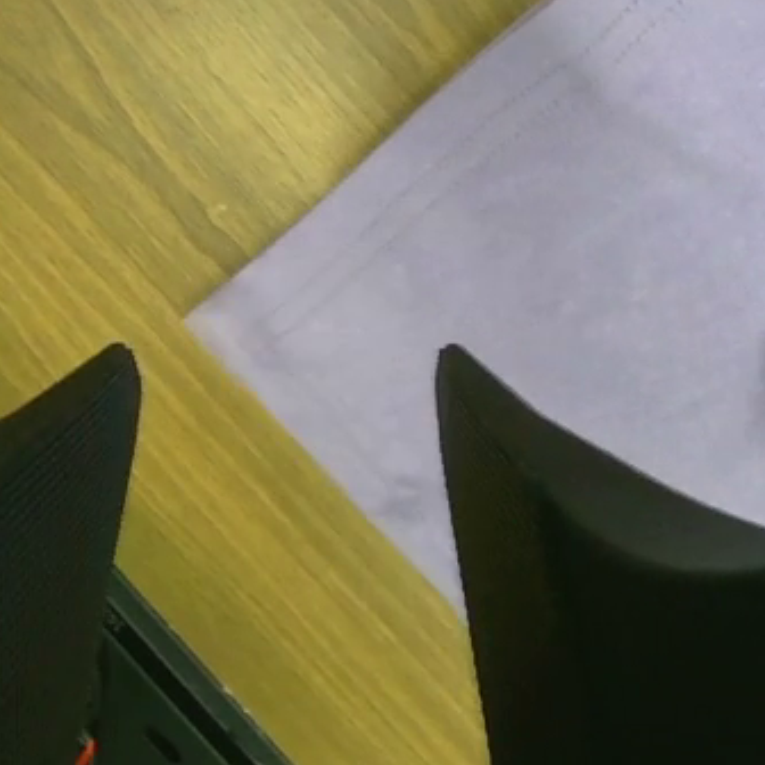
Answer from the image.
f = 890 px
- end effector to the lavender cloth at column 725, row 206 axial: 5.7 cm
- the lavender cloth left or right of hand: right
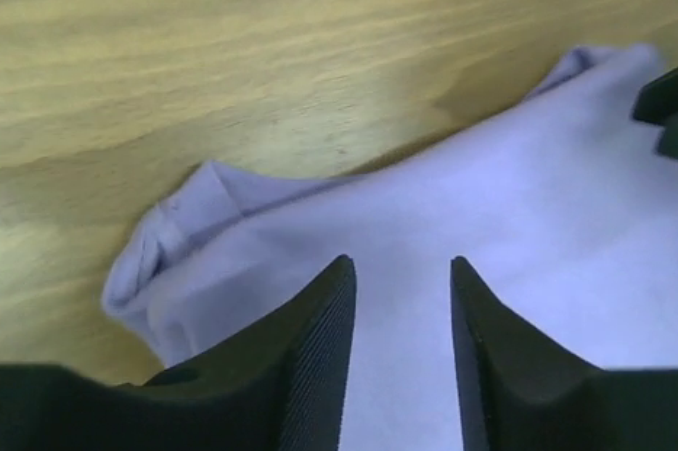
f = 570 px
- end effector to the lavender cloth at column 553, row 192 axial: 7.1 cm
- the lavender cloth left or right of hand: right
